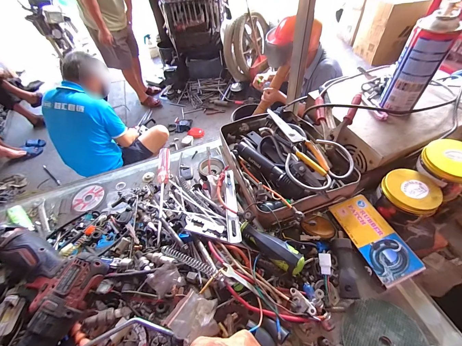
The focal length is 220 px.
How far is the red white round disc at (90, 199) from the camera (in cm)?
48.4
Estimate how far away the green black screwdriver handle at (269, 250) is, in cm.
34.3
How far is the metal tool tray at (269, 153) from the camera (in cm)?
44.4
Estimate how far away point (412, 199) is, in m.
0.353
